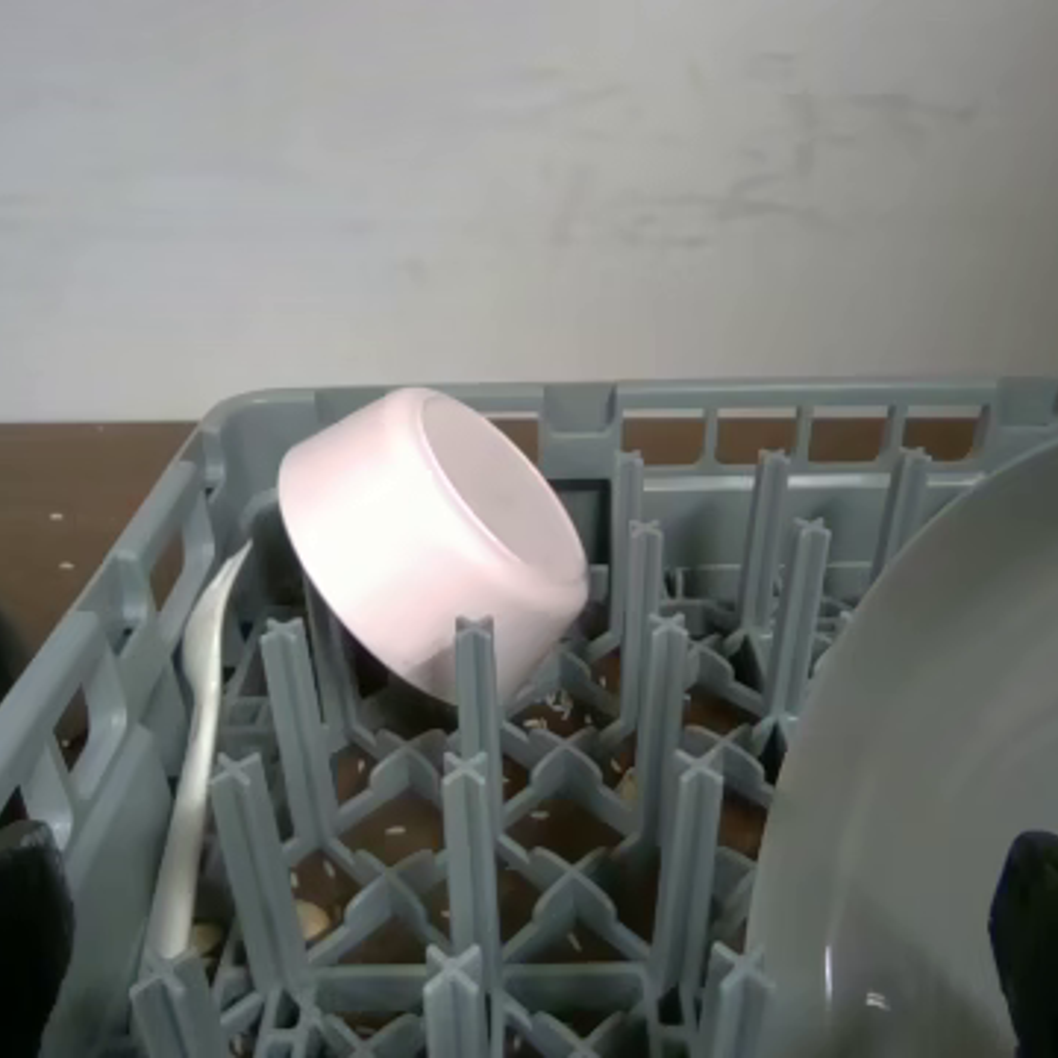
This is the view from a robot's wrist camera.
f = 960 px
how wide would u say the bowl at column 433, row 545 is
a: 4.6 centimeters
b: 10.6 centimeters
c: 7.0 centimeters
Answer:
b
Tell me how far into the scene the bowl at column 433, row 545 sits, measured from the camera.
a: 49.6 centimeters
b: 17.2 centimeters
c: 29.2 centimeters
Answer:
c
